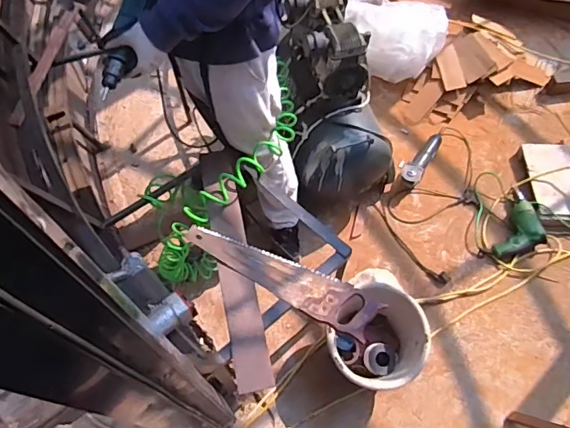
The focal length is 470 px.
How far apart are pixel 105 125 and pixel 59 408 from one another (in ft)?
4.583

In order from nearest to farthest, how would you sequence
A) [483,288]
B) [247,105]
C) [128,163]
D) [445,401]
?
[247,105]
[445,401]
[483,288]
[128,163]

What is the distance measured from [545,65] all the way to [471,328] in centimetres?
113.8

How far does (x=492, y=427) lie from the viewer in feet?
4.337

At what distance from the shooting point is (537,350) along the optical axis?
1.409m

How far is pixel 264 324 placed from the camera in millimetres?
1016

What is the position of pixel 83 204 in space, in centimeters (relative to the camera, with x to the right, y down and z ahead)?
(-59.6, -2.7, 139.5)

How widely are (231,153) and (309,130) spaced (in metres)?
0.329

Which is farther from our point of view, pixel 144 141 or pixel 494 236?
pixel 144 141

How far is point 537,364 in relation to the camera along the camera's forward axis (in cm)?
139.0

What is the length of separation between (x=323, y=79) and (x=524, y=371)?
1028 millimetres

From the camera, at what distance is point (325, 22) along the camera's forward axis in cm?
130.3

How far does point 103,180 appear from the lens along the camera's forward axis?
167.6 cm

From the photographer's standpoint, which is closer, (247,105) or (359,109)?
(247,105)

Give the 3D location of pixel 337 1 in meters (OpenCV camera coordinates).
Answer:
(0.143, -0.580, 1.289)

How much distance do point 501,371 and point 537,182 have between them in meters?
0.655

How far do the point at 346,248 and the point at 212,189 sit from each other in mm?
353

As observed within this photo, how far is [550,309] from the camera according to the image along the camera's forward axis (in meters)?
1.459

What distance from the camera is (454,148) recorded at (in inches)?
68.20

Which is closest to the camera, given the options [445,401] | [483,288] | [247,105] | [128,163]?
[247,105]

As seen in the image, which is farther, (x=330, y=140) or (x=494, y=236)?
(x=494, y=236)

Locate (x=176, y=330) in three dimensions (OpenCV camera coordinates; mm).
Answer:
(-208, 224, 903)

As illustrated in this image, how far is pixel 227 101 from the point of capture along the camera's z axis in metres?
1.077
